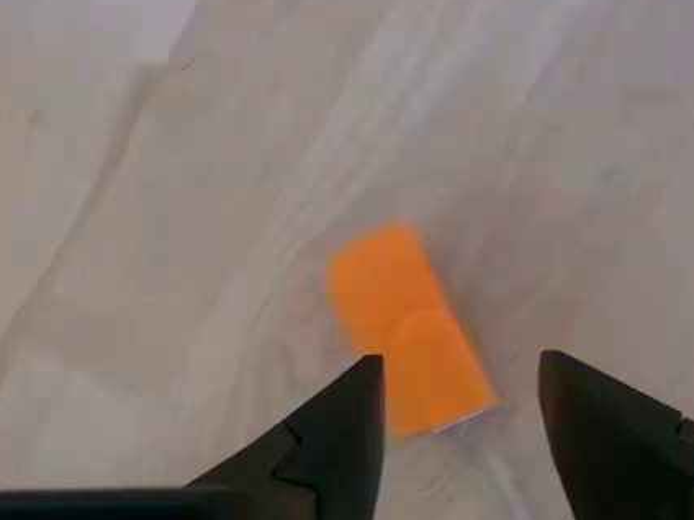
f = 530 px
Operator: What is the distance between the camera and the orange-headed spatula seen at (403, 332)?
Robot: I'd say 14.8 cm.
Operator: how wide the orange-headed spatula seen at (403, 332) is?
Robot: Somewhere near 2.9 cm.
Operator: Figure out the length of the orange-headed spatula seen at (403, 332).
Robot: It measures roughly 5.8 cm.
